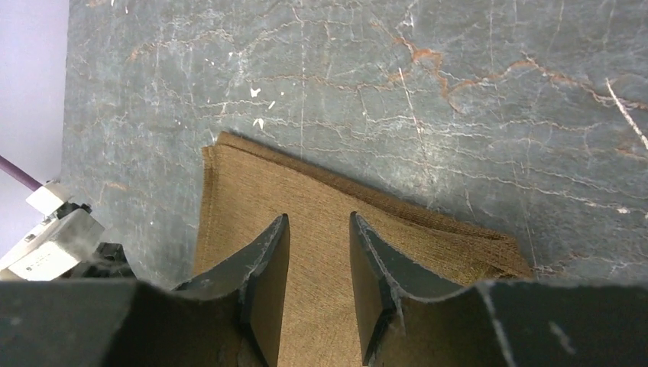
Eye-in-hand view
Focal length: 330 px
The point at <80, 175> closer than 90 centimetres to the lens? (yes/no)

yes

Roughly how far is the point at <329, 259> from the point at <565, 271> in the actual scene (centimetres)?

12.7 centimetres

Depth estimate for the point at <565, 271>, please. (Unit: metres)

0.138 metres

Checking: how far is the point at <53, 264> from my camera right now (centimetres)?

22.2 centimetres

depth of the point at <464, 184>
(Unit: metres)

0.162 metres

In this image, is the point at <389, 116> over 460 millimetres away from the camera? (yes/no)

no

